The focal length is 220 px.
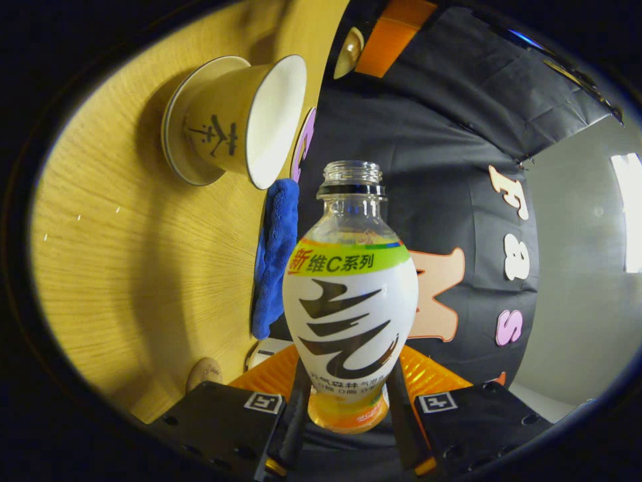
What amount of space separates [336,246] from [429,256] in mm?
759

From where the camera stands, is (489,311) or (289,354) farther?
(489,311)

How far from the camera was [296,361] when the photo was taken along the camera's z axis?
9.9 cm

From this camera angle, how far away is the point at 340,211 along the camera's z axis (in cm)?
8.6

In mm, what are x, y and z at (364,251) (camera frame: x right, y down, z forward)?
(15, 4, 74)

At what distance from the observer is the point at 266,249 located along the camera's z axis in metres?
0.383

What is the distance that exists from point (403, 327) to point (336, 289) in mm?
35

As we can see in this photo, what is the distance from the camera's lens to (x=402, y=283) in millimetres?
74

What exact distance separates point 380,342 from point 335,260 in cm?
4.1

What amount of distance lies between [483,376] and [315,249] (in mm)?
1130

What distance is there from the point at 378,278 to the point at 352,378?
5.5 centimetres

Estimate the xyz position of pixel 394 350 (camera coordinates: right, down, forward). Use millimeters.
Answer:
(30, 53, 77)

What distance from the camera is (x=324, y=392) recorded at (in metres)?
0.086

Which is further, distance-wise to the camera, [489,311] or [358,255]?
[489,311]

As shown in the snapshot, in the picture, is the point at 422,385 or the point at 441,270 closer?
the point at 422,385

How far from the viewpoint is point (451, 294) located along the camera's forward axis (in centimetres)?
69.3

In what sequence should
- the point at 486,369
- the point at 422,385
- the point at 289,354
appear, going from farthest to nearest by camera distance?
the point at 486,369 > the point at 289,354 > the point at 422,385

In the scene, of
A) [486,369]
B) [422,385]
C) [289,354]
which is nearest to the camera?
[422,385]

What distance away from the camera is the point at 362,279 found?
7.0cm

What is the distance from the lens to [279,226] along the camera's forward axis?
0.374 m

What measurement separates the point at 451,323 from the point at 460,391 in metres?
0.809

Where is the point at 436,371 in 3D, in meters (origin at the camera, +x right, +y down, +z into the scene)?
(0.054, 0.074, 0.077)

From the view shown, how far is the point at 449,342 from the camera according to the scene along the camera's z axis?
0.641 metres
